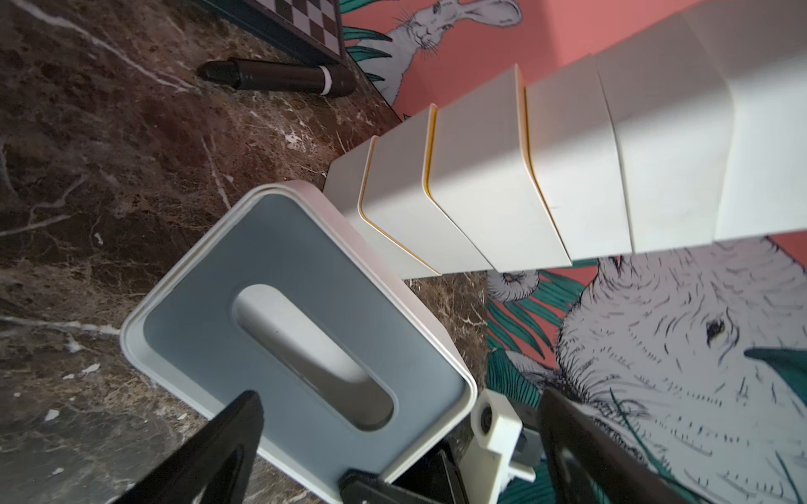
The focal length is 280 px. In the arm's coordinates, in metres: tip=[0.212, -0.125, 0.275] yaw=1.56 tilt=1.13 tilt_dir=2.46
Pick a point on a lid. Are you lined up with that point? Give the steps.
Lid: pixel (283, 305)
Spot straight below the gripper: (247, 382)
Error right in the picture ≈ 0.006 m
Error up in the picture ≈ 0.038 m
Picture right, in the arm's axes = (cos(yaw), sin(yaw)) = (cos(1.56), sin(1.56)) = (0.011, 1.000)
Picture up, in the arm's axes = (-sin(yaw), cos(yaw)) = (-1.000, 0.011)
Move = error right * picture right + error up * picture up = 0.006 * (0.011, 1.000) + 0.038 * (-1.000, 0.011) = (-0.038, 0.006) m
Target = tip + move = (0.212, -0.125) + (-0.038, 0.006) = (0.174, -0.119) m
Distance to move = sqrt((-0.038)^2 + 0.006^2) = 0.038 m
Lined up (within 0.02 m)? 0.038 >= 0.02, so no
